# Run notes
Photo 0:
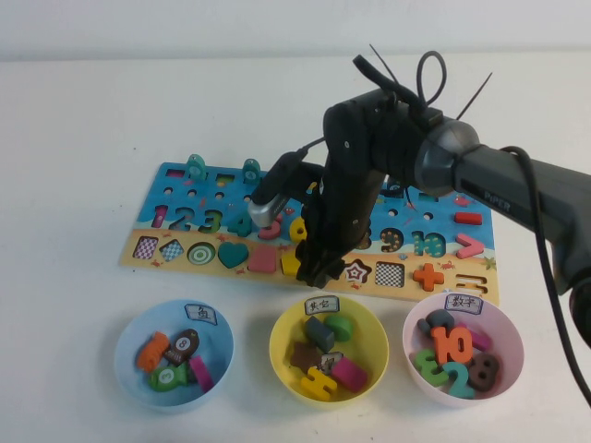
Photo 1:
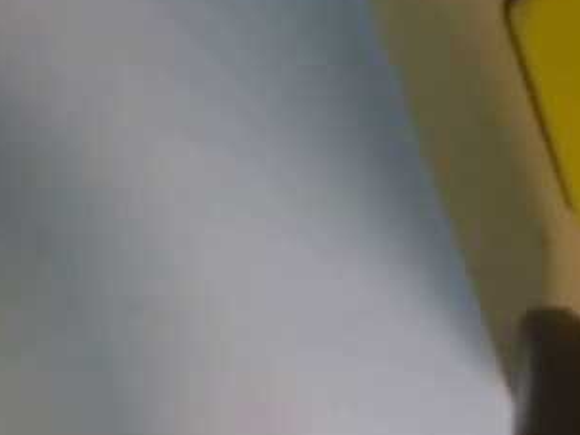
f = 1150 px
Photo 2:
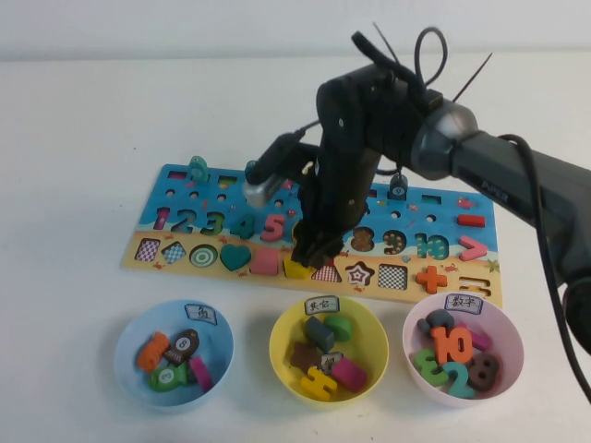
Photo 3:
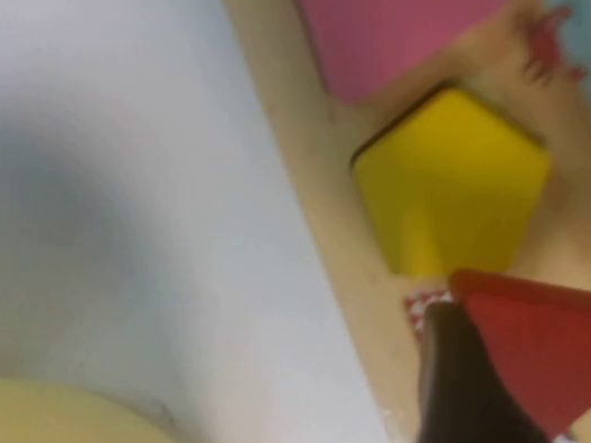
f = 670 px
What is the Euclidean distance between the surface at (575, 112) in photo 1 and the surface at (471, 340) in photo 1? 3.5 cm
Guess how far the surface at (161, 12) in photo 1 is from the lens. 13.1 cm
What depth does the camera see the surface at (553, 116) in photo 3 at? 14.3 cm
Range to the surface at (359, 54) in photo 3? 13.3 cm
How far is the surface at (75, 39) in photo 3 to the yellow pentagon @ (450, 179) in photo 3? 8.5 cm
